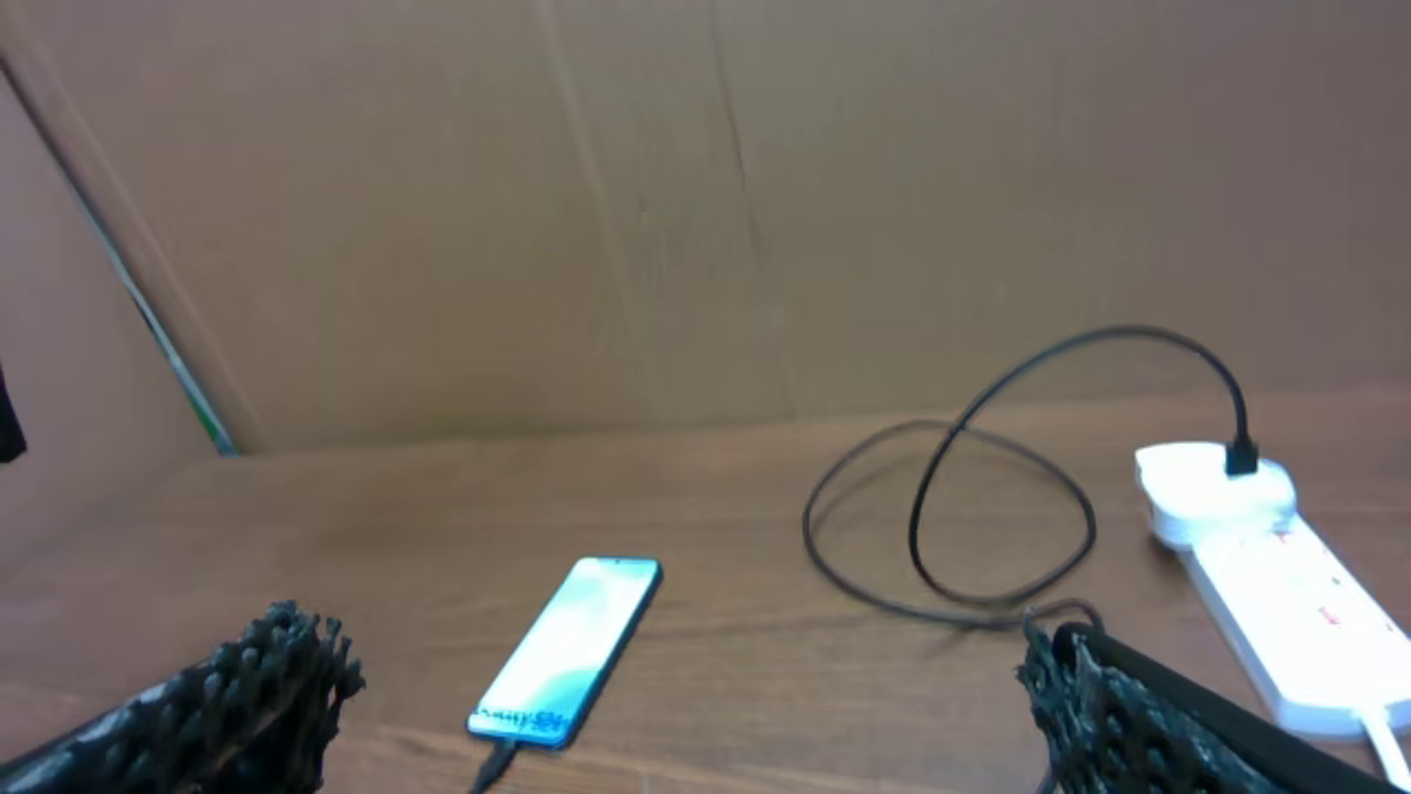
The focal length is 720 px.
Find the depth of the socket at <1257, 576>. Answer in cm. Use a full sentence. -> Along the camera's viewing axis, the socket at <1257, 576> is 37.0 cm out.
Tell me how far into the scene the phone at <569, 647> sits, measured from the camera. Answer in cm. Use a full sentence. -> The camera sees the phone at <569, 647> at a depth of 47.3 cm.
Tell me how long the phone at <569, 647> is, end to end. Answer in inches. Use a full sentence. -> The overall length of the phone at <569, 647> works out to 6.0 in.
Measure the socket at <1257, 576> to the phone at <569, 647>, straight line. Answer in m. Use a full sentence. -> Taking depth into account, the socket at <1257, 576> and the phone at <569, 647> are 0.398 m apart.
